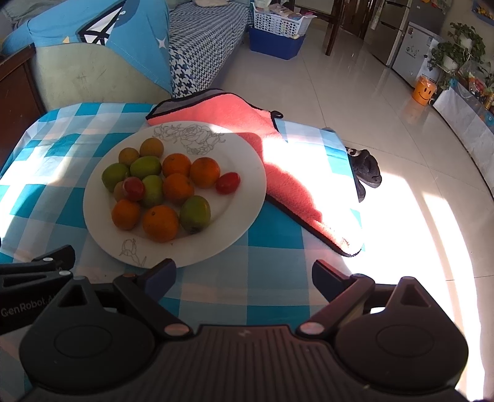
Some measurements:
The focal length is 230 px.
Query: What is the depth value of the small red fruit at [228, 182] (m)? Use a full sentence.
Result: Relative to the camera, the small red fruit at [228, 182] sits at a depth of 0.228 m.
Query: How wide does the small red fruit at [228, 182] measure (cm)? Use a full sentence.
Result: The width of the small red fruit at [228, 182] is 2.6 cm.
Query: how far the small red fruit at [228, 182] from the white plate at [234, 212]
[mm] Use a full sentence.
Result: The actual distance between the small red fruit at [228, 182] and the white plate at [234, 212] is close to 33 mm.
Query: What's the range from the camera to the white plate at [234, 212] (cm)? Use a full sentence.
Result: The white plate at [234, 212] lies at roughly 21.8 cm from the camera.
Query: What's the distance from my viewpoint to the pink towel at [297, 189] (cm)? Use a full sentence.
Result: The z-distance from the camera to the pink towel at [297, 189] is 23.1 cm.
